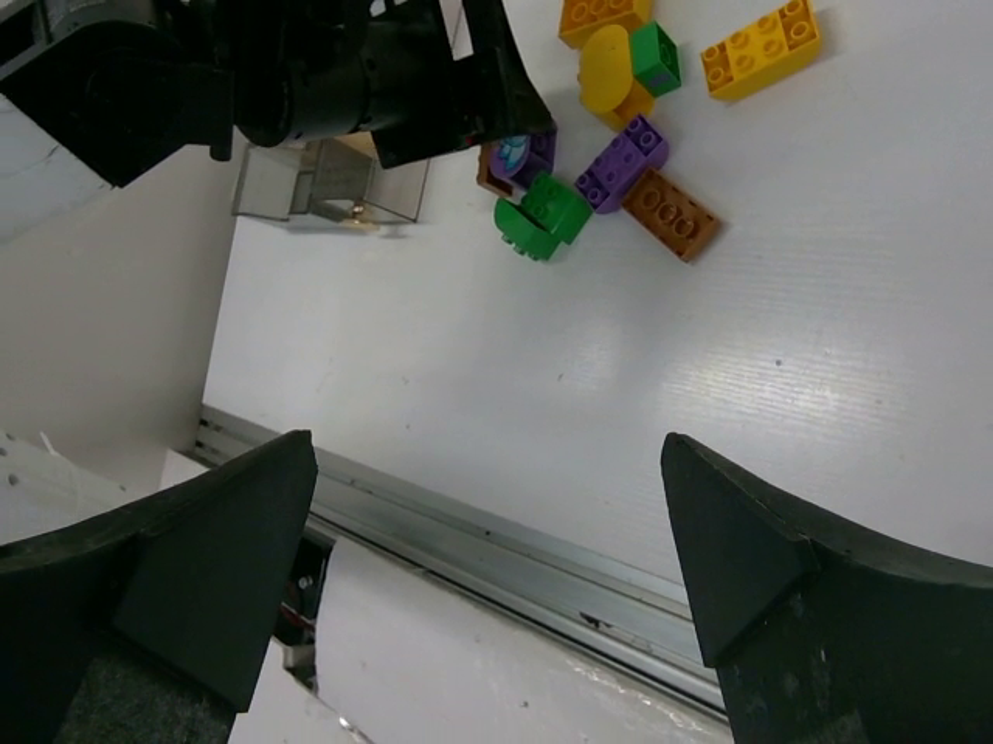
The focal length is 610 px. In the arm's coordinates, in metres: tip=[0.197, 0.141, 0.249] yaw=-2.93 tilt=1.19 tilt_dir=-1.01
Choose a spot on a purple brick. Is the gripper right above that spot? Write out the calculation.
Purple brick: at (621, 160)
Where the gripper would land: (790, 468)
Error right in the picture ≈ -0.081 m
Error up in the picture ≈ 0.199 m
Picture right, in the arm's axes = (cos(yaw), sin(yaw)) = (cos(-2.93), sin(-2.93)) = (-0.978, -0.210)
Picture up, in the arm's axes = (-sin(yaw), cos(yaw)) = (0.210, -0.978)
Move = error right * picture right + error up * picture up = -0.081 * (-0.978, -0.210) + 0.199 * (0.210, -0.978) = (0.121, -0.178) m
Target = tip + move = (0.197, 0.141) + (0.121, -0.178) = (0.318, -0.037) m
Distance to move = sqrt(0.121^2 + (-0.178)^2) = 0.215 m
Lined up (within 0.02 m)? 0.215 >= 0.02, so no
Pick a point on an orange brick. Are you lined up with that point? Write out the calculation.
Orange brick: at (761, 47)
Where the gripper would land: (790, 468)
Error right in the picture ≈ 0.012 m, after correcting for the viewing angle (in raw pixels, the point is left of the landing spot)
Error up in the picture ≈ 0.237 m
Picture right, in the arm's axes = (cos(yaw), sin(yaw)) = (cos(-2.93), sin(-2.93)) = (-0.978, -0.210)
Picture up, in the arm's axes = (-sin(yaw), cos(yaw)) = (0.210, -0.978)
Move = error right * picture right + error up * picture up = 0.012 * (-0.978, -0.210) + 0.237 * (0.210, -0.978) = (0.038, -0.234) m
Target = tip + move = (0.197, 0.141) + (0.038, -0.234) = (0.235, -0.093) m
Distance to move = sqrt(0.038^2 + (-0.234)^2) = 0.237 m
Lined up (within 0.02 m)? 0.237 >= 0.02, so no
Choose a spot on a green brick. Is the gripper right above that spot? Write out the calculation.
Green brick: at (536, 217)
Where the gripper would land: (790, 468)
Error right in the picture ≈ -0.150 m
Error up in the picture ≈ 0.179 m
Picture right, in the arm's axes = (cos(yaw), sin(yaw)) = (cos(-2.93), sin(-2.93)) = (-0.978, -0.210)
Picture up, in the arm's axes = (-sin(yaw), cos(yaw)) = (0.210, -0.978)
Move = error right * picture right + error up * picture up = -0.150 * (-0.978, -0.210) + 0.179 * (0.210, -0.978) = (0.184, -0.144) m
Target = tip + move = (0.197, 0.141) + (0.184, -0.144) = (0.381, -0.003) m
Distance to move = sqrt(0.184^2 + (-0.144)^2) = 0.234 m
Lined up (within 0.02 m)? 0.234 >= 0.02, so no
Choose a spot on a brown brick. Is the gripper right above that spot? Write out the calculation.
Brown brick: at (671, 214)
Where the gripper would land: (790, 468)
Error right in the picture ≈ -0.055 m
Error up in the picture ≈ 0.158 m
Picture right, in the arm's axes = (cos(yaw), sin(yaw)) = (cos(-2.93), sin(-2.93)) = (-0.978, -0.210)
Picture up, in the arm's axes = (-sin(yaw), cos(yaw)) = (0.210, -0.978)
Move = error right * picture right + error up * picture up = -0.055 * (-0.978, -0.210) + 0.158 * (0.210, -0.978) = (0.087, -0.143) m
Target = tip + move = (0.197, 0.141) + (0.087, -0.143) = (0.284, -0.002) m
Distance to move = sqrt(0.087^2 + (-0.143)^2) = 0.167 m
Lined up (within 0.02 m)? 0.167 >= 0.02, so no
